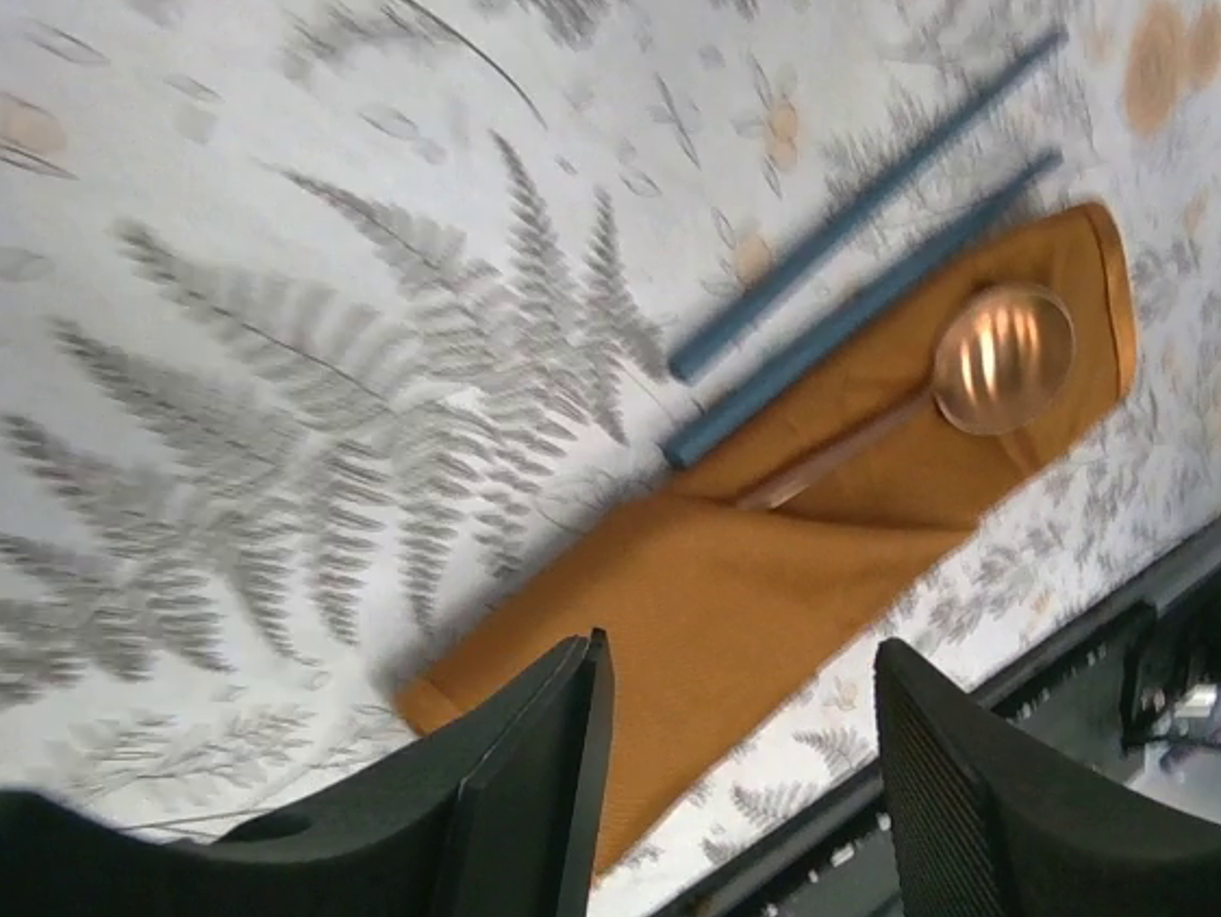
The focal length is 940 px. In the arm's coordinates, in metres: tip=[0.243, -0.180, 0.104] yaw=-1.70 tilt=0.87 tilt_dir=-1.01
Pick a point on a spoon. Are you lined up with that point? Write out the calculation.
Spoon: at (1004, 346)
Where the gripper would land, going straight down: (462, 503)
Gap right in the picture ≈ 0.179 m
Gap up in the picture ≈ 0.018 m
Picture right, in the arm's axes = (cos(yaw), sin(yaw)) = (cos(-1.70), sin(-1.70)) = (-0.129, -0.992)
Picture up, in the arm's axes = (-sin(yaw), cos(yaw)) = (0.992, -0.129)
Move = gap right · picture right + gap up · picture up = 0.179 · (-0.129, -0.992) + 0.018 · (0.992, -0.129) = (-0.005, -0.180) m
Goal = tip + move = (0.243, -0.180) + (-0.005, -0.180) = (0.238, -0.360) m
Length of the move = √((-0.005)² + (-0.180)²) = 0.180 m
Lined up (within 0.02 m)? 0.180 ≥ 0.02, so no
